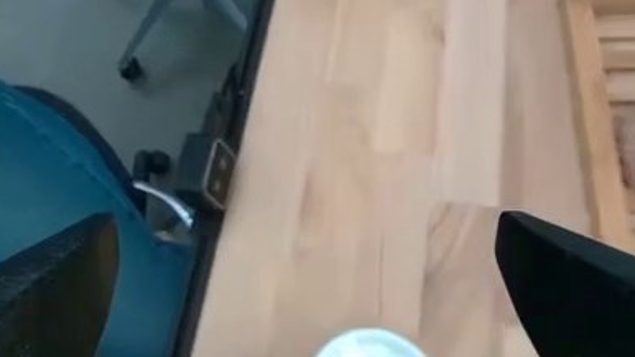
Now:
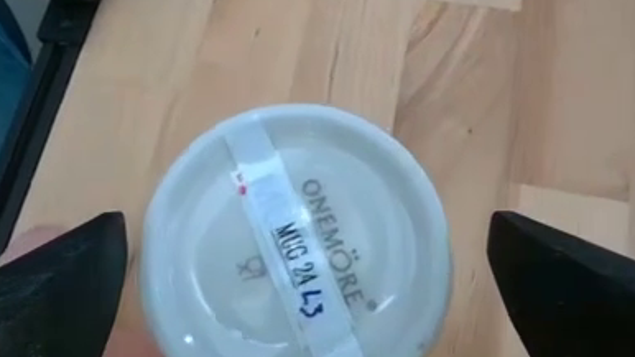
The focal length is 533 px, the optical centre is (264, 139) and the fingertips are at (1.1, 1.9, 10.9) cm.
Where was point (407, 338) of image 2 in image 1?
out of view
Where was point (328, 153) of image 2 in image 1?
[388, 356]
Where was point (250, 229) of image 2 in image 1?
out of view
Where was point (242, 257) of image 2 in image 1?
out of view
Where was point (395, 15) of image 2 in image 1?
[418, 212]
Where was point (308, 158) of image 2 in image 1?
out of view
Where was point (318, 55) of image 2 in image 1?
[371, 243]
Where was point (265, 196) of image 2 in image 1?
out of view
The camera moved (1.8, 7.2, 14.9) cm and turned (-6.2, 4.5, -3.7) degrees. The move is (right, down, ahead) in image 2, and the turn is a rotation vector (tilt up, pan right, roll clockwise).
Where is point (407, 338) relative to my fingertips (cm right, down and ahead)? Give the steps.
Match in image 1: out of view, so can't triangulate
Estimated depth ≈ 10.1 cm
Right of the camera = (x − centre x) × depth / focal length = (407 − 264) × 10.1 / 533 = 2.7 cm
Down from the camera = (y − centre y) × depth / focal length = (338 − 139) × 10.1 / 533 = 3.8 cm
From the fingertips = (right, down, depth) − fingertips = (2.7, 3.8, 10.1) − (1.1, 1.9, 10.9) = (1.6, 1.9, -0.8) cm
Between the fingers? maybe
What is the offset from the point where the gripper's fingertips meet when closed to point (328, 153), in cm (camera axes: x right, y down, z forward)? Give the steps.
Match in image 1: (388, 356)
Lens distortion: small
Corrected for the turn = (388, 356) rotated by (6.2, -4.5, 3.7) degrees = (329, 295)
Shift in y = 295 − 153 = 142 px
Pixels from centre = 295 − 139 = 156 px
Depth = (focal length × move down − pixels from centre × move ahead) / shift = (533 × 7.2 − 156 × 14.9) / 142 = (3837.6 − 2324.4) / 142 = 1513.2 / 142 = 10.7 cm
Right of the camera = (x − centre x) × depth / focal length = (328 − 264) × 10.7 / 533 = 1.3 cm
Down from the camera = (y − centre y) × depth / focal length = (153 − 139) × 10.7 / 533 = 0.3 cm
From the fingertips = (right, down, depth) − fingertips = (1.3, 0.3, 10.7) − (1.1, 1.9, 10.9) = (0.2, -1.6, -0.2) cm
Between the fingers? maybe
